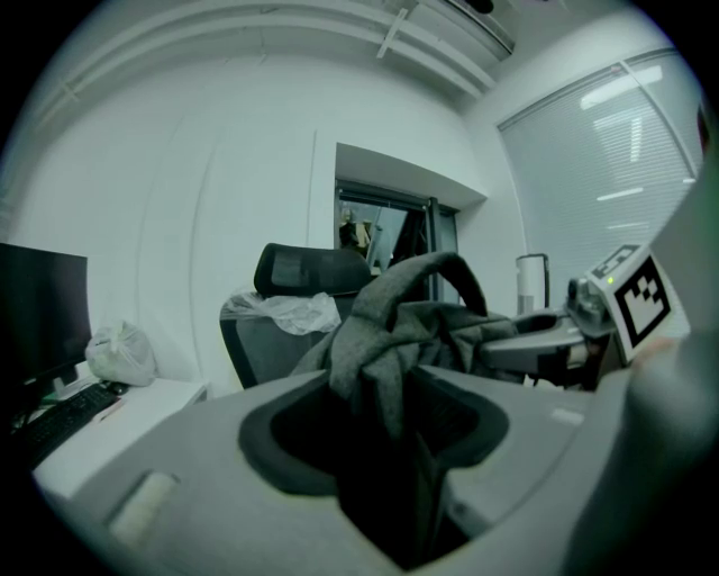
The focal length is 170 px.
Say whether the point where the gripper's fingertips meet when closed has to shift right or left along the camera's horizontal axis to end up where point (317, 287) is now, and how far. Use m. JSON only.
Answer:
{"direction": "left", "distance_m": 0.158}

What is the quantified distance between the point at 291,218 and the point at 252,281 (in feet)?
0.981

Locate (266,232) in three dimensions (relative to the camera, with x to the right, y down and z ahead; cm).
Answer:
(-39.5, -21.7, 60.8)

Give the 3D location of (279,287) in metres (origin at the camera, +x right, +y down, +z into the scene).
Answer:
(-0.241, 0.003, 0.444)

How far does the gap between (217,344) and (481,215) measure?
6.429ft

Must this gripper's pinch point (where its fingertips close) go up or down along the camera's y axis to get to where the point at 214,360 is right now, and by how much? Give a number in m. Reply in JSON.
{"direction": "down", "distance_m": 0.257}

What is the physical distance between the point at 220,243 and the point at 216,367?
0.516m

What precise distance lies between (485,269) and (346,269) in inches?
50.41

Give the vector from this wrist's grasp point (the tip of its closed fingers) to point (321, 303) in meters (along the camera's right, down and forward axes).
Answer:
(-0.138, -0.002, 0.389)

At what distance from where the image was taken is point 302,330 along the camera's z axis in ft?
1.474

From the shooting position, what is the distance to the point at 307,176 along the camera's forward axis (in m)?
0.654

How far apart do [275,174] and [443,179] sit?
1.036m

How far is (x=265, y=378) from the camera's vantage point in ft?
1.220

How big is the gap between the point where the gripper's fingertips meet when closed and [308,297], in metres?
0.421

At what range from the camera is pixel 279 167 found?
24.24 inches

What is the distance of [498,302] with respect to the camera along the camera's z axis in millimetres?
1156

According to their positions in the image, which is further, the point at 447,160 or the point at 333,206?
the point at 447,160

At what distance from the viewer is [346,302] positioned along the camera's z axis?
0.559 m

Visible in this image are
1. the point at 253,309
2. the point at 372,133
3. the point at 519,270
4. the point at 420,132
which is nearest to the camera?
the point at 253,309

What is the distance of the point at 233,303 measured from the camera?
38.1cm

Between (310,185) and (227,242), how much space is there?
1.386ft

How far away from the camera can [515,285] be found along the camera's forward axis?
1023 mm

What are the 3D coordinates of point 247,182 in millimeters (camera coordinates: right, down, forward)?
(-505, -445, 575)

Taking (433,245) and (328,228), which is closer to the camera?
(328,228)

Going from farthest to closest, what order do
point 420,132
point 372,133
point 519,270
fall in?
point 420,132, point 372,133, point 519,270

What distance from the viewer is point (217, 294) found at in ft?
1.797
